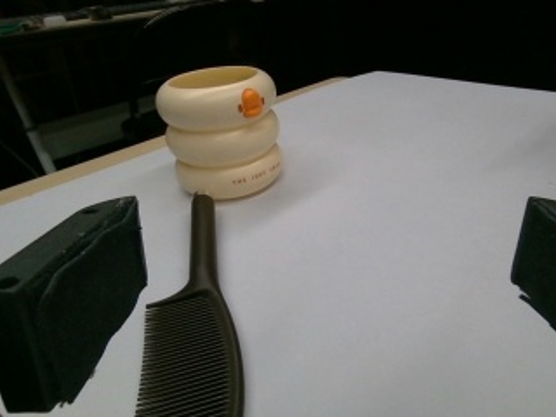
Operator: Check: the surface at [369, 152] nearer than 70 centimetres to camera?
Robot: yes
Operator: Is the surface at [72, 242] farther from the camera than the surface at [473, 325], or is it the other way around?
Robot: surface at [473, 325]
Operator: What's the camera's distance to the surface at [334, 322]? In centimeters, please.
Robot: 21.3
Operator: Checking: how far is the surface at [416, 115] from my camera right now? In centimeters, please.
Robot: 48.5
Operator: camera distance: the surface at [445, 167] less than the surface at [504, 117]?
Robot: yes
